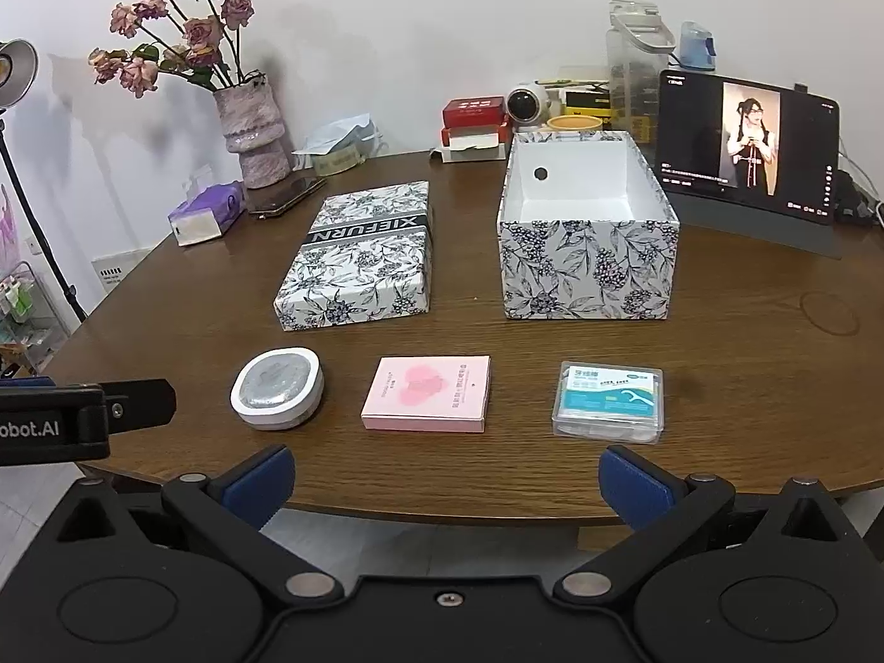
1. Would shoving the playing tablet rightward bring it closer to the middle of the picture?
no
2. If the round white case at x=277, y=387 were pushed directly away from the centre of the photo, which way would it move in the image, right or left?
left
